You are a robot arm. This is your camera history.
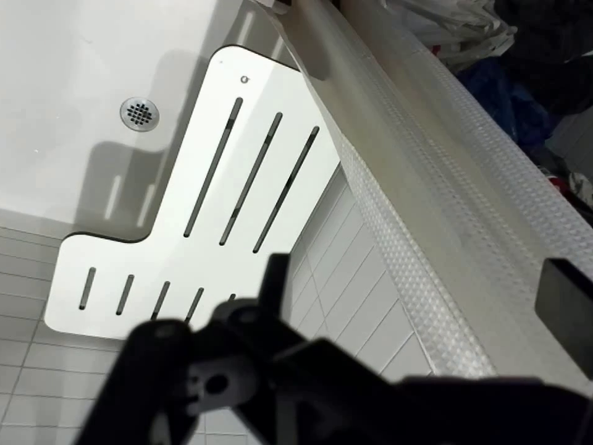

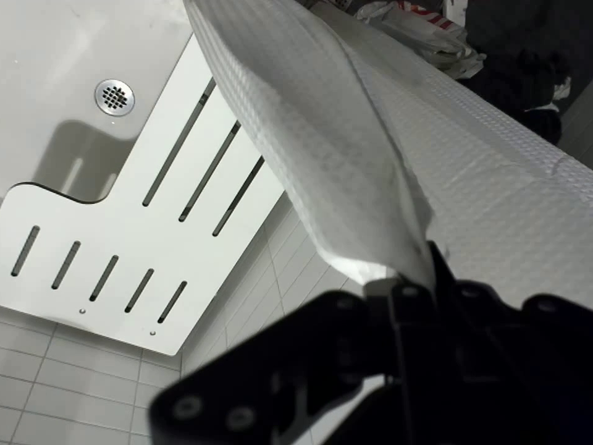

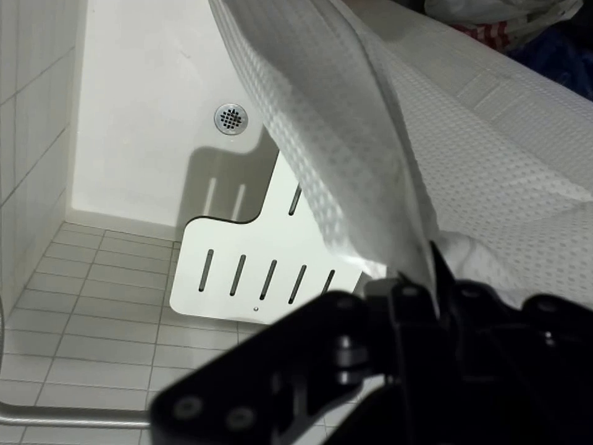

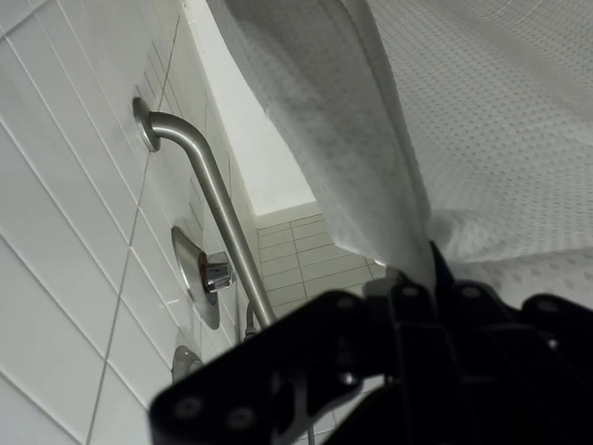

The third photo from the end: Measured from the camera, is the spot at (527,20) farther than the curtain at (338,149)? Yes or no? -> Yes
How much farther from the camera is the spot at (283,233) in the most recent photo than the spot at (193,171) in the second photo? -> 0.72m
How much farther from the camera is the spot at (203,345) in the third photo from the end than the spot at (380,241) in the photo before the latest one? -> 1.13m
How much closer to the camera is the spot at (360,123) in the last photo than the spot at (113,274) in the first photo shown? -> 1.00m
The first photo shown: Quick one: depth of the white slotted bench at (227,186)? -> 1.07m
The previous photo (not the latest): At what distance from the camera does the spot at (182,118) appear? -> 1.56m
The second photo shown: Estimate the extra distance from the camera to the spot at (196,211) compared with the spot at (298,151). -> 0.95m
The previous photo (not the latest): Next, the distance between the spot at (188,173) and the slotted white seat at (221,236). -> 0.51m
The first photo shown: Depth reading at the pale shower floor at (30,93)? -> 1.35m
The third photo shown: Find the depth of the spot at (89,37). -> 1.38m
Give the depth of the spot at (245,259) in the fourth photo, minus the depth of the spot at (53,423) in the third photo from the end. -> -0.15m
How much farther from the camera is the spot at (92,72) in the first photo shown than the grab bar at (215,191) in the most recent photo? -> 0.58m
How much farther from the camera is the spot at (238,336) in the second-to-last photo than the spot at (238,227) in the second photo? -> 0.24m
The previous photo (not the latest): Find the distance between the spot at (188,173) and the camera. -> 1.66m
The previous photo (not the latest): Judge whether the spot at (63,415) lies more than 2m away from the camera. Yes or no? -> No
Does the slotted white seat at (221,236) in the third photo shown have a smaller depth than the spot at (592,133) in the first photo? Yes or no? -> Yes
